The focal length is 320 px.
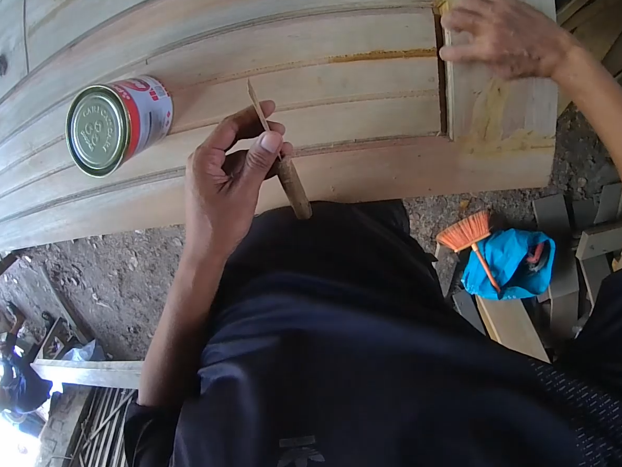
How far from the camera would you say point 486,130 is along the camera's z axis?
0.36 m

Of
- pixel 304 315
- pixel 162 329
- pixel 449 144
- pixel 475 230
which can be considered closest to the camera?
pixel 304 315

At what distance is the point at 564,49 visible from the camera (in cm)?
21.1

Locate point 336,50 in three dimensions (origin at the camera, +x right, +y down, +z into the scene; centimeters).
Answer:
(2.5, -21.7, 34.0)

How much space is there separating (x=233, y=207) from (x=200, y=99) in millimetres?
214

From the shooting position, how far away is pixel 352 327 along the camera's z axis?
0.809 feet

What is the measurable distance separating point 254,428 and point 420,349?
132 mm

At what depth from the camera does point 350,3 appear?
0.31 meters

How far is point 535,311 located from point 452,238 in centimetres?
68.5

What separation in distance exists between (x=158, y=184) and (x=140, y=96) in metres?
0.16

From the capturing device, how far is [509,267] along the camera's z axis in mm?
1263

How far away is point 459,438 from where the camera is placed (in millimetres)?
147

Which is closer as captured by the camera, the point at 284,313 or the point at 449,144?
the point at 284,313

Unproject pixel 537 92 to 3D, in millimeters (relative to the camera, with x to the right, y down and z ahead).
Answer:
(300, -192, 325)

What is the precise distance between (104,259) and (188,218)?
1818mm

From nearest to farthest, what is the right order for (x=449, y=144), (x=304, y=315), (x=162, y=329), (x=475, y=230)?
1. (x=304, y=315)
2. (x=162, y=329)
3. (x=449, y=144)
4. (x=475, y=230)

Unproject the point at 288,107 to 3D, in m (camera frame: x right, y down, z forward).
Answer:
(-0.032, -0.158, 0.385)

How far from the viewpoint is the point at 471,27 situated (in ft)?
0.82

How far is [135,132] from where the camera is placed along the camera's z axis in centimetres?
31.7

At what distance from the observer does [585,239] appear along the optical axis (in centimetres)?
108.8

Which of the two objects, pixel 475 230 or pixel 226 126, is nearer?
pixel 226 126

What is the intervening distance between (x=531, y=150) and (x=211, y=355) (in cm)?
47.8
